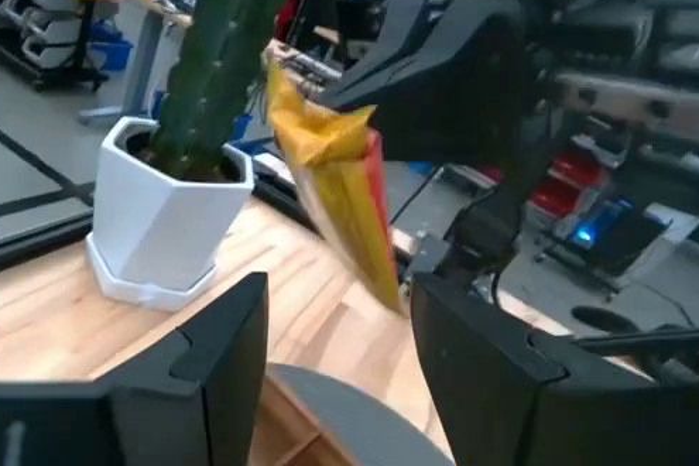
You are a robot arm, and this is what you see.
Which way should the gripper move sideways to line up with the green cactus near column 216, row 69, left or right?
Left.

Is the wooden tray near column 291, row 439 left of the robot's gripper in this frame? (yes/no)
Yes.

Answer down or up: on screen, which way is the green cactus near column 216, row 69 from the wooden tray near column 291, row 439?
Up.

